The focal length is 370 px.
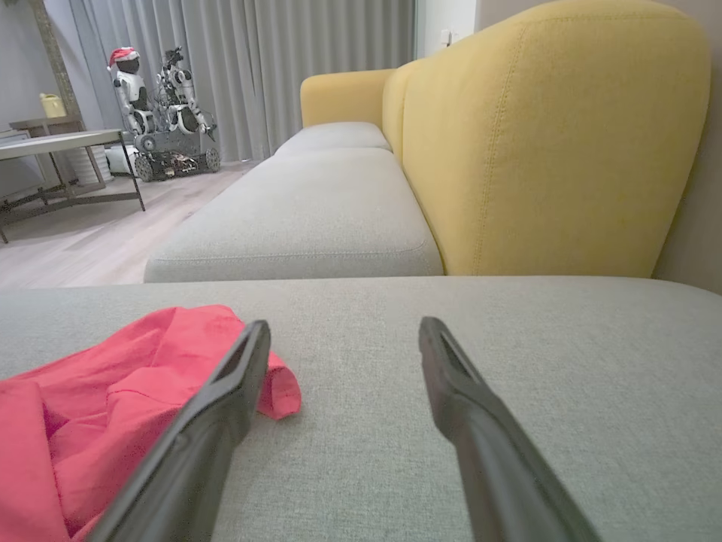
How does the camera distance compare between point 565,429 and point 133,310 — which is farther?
point 133,310

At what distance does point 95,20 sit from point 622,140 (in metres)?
4.388

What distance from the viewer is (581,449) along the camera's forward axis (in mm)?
225

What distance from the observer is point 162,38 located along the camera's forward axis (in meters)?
3.327

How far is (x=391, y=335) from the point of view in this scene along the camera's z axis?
13.06 inches

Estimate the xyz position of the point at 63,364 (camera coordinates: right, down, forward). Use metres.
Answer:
(-0.240, 0.075, 0.276)

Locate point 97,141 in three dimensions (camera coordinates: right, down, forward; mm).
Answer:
(-1415, -696, 1941)

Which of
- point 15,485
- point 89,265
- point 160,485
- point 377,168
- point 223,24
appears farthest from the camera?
point 223,24

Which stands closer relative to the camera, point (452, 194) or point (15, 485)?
point (15, 485)

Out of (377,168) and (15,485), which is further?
(377,168)

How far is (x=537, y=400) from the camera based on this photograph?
0.260 m

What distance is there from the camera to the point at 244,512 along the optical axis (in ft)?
0.627

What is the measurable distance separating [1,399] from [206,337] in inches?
4.86

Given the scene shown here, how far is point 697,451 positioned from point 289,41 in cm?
388.8

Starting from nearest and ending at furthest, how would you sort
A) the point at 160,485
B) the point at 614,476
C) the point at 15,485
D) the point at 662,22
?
the point at 160,485
the point at 15,485
the point at 614,476
the point at 662,22

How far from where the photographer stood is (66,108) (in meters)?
2.791

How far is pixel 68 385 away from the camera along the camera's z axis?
23.3 cm

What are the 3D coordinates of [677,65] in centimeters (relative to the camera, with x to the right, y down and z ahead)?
(38.5, -25.1, 47.4)

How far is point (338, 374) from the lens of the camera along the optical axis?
284mm

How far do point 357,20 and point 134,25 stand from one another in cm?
198.4

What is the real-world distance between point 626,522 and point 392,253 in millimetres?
501

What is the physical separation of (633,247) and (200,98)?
12.662ft

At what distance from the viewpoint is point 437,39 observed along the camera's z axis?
2355 millimetres
